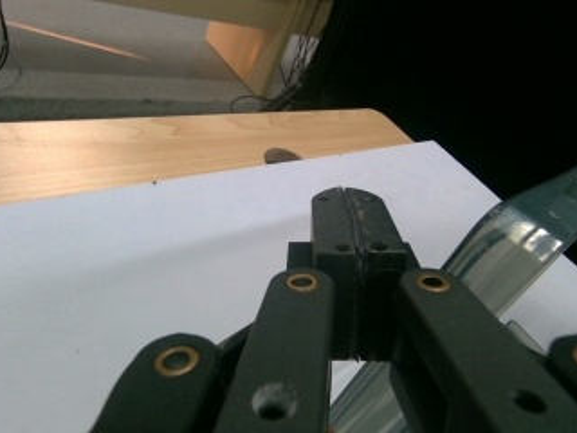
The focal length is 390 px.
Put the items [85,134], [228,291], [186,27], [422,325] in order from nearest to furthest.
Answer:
[422,325], [228,291], [85,134], [186,27]

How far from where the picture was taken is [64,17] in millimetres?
1763

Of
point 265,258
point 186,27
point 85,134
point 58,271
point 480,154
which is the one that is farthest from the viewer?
point 186,27

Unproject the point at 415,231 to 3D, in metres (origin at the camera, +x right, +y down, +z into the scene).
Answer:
(0.119, 0.014, 0.362)

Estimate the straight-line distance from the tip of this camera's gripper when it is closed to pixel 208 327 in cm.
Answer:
13.6

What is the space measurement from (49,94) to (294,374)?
1622 millimetres

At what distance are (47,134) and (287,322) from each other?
0.312m

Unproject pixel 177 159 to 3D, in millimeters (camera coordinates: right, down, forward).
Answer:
(-95, -49, 341)

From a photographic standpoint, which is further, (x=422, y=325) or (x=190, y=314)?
(x=190, y=314)

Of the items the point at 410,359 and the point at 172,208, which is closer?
the point at 410,359

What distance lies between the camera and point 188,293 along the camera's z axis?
229 mm

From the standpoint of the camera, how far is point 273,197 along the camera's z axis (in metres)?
0.319

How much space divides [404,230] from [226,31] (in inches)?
74.55

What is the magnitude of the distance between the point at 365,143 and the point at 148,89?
4.509 ft

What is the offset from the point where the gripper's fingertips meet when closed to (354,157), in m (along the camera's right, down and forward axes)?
(0.056, -0.064, 0.304)

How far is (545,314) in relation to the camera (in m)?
0.347

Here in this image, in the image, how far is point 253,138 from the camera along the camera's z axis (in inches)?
16.11

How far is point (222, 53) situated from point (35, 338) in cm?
205.8

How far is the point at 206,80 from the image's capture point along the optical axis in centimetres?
183.0

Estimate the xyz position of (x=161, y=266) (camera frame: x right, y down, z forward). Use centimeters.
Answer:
(-7.5, 2.9, 23.5)

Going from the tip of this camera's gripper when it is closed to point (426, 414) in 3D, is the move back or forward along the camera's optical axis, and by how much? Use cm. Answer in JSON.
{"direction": "back", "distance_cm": 4.4}

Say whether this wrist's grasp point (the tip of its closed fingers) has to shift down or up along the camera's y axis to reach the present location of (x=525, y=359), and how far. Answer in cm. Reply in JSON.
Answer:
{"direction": "down", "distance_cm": 1.8}

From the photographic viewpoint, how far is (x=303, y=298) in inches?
2.78

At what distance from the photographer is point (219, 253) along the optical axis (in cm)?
25.8

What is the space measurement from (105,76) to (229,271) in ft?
5.238

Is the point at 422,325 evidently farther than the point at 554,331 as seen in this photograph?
No

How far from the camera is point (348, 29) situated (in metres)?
1.330
